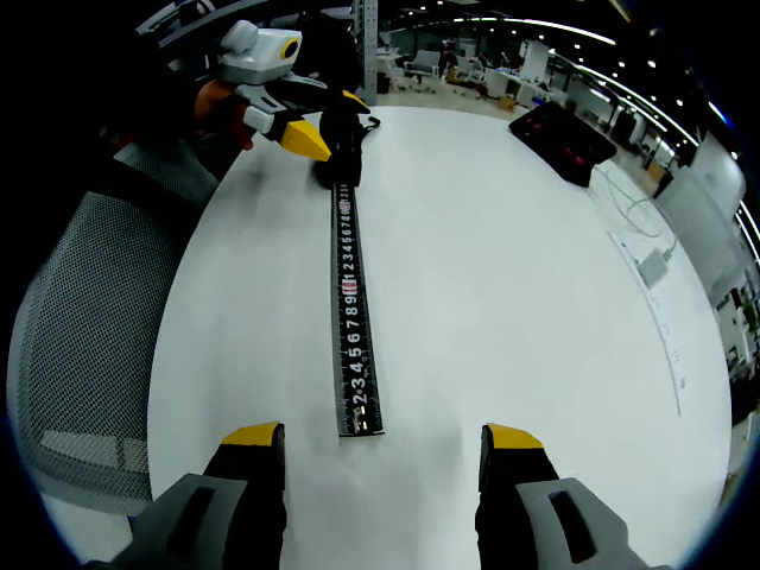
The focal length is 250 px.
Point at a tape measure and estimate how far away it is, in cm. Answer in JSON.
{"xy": [358, 398], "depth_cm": 14.2}
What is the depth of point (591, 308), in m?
0.190
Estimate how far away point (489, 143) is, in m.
0.347
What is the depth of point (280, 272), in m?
0.205
